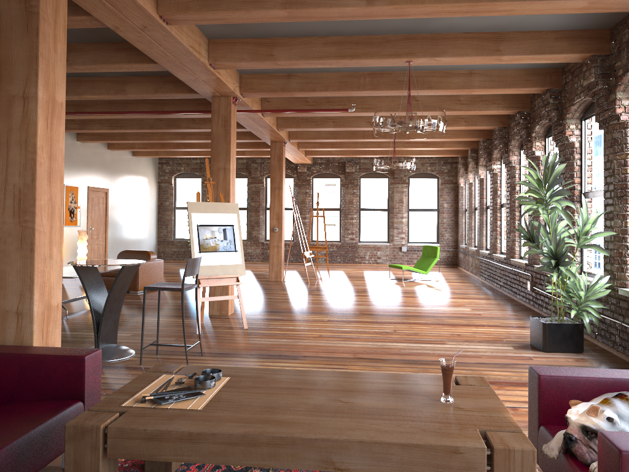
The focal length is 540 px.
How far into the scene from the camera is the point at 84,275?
527 cm

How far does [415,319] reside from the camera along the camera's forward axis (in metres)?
7.46

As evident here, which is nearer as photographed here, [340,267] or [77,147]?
[77,147]

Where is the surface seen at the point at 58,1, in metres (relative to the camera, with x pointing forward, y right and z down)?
(3.45, -1.62, -1.33)

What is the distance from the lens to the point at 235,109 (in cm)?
787

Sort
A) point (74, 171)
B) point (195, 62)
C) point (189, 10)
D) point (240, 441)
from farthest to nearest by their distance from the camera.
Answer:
1. point (74, 171)
2. point (195, 62)
3. point (189, 10)
4. point (240, 441)

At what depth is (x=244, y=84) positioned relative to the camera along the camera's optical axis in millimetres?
7631

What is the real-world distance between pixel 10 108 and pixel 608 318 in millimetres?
5775

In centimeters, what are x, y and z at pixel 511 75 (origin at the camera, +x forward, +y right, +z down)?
(724, 262, -180)

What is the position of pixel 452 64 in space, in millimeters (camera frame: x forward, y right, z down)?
(6137, 1555, -1653)

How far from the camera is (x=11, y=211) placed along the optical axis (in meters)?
3.26

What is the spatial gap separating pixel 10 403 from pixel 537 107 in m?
7.77

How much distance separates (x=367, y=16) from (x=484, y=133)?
24.6 feet

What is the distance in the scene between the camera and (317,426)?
2.09 m

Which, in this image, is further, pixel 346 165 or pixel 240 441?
pixel 346 165

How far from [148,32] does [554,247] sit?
14.9 feet

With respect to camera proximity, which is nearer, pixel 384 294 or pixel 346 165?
pixel 384 294

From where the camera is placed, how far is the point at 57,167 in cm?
345

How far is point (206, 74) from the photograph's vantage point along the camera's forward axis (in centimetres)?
653

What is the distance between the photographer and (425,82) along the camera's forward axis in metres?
7.36

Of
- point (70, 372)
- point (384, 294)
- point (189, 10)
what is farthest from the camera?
point (384, 294)

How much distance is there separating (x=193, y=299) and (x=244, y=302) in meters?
0.94

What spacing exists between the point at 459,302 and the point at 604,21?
5.00m
